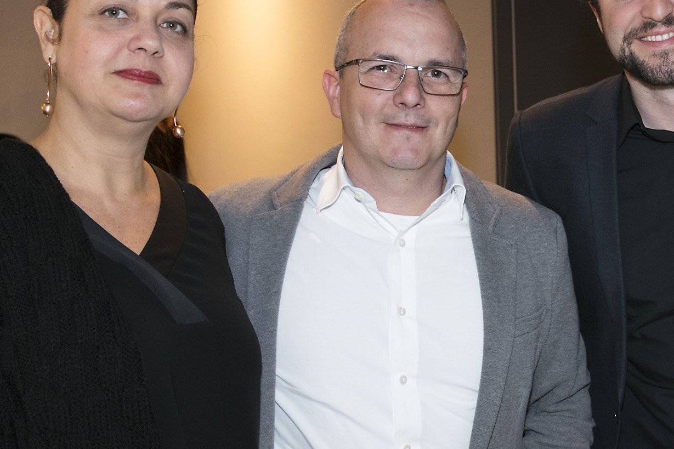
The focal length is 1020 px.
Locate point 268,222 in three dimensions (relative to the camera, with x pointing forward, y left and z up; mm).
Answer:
(2093, 133, 3)

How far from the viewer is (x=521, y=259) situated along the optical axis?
6.74 feet

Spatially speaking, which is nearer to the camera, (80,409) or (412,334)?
(80,409)

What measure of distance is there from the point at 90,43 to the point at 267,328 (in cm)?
61

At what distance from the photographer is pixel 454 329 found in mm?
2003

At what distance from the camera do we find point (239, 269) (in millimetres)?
2061

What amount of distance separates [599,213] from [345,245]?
0.62 metres

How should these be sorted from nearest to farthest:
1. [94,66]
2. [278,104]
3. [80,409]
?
1. [80,409]
2. [94,66]
3. [278,104]

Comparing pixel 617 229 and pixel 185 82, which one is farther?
pixel 617 229

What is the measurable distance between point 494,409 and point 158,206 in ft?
2.40

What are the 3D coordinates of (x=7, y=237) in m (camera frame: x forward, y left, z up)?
(1.51, 0.46, -0.02)

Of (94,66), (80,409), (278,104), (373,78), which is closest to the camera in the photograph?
(80,409)

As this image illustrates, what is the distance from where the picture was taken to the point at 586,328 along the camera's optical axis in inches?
90.4

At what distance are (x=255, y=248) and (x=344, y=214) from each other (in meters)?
0.19

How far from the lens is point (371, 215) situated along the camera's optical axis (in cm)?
207

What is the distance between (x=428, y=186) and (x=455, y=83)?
0.22 meters

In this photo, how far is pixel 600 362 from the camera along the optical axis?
7.36 feet

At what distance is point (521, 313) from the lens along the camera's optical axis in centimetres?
201

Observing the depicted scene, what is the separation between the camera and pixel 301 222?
2117 millimetres

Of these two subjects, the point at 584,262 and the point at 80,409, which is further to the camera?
the point at 584,262

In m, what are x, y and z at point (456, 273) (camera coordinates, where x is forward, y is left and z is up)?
(2.04, -0.24, -0.10)

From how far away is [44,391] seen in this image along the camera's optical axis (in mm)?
1477

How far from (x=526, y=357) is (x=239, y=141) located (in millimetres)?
6240
